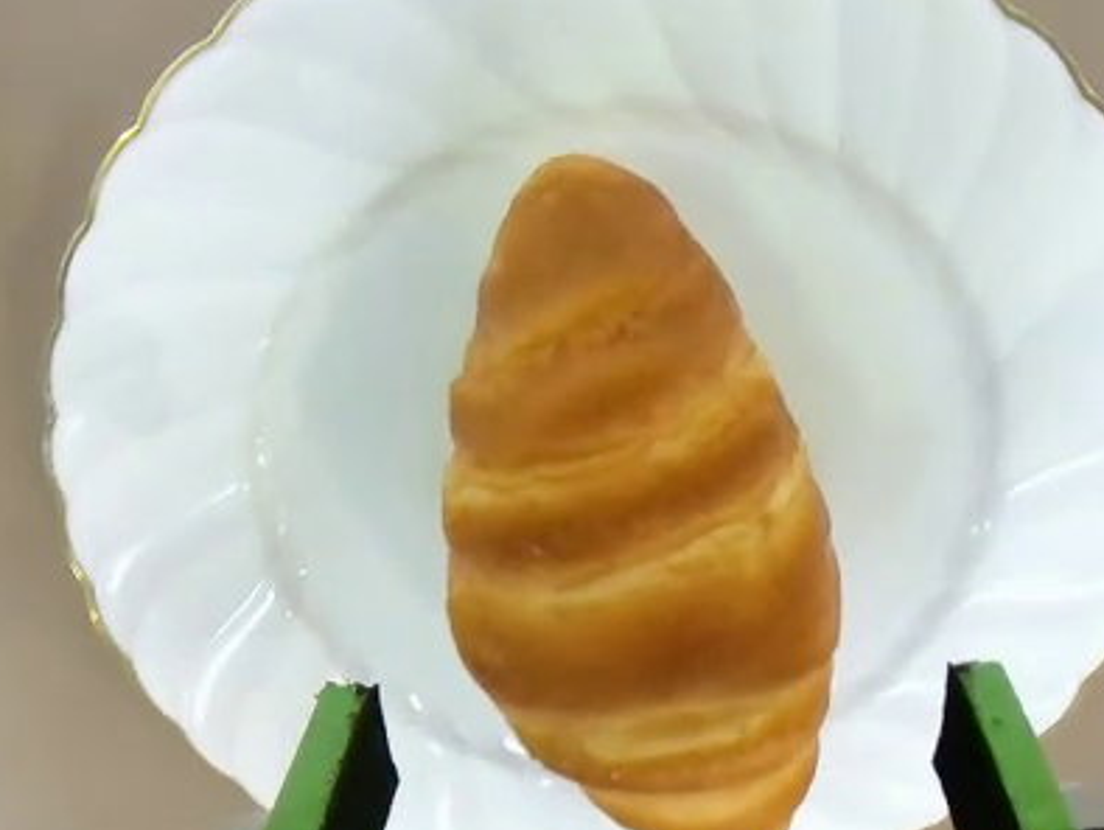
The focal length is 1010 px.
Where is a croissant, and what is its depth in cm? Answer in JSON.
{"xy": [643, 508], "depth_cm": 15.0}
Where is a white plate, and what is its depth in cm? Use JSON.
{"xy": [1032, 234], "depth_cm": 16.5}
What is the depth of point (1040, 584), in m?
0.196
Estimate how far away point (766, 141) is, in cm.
15.9
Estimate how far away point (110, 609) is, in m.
0.187
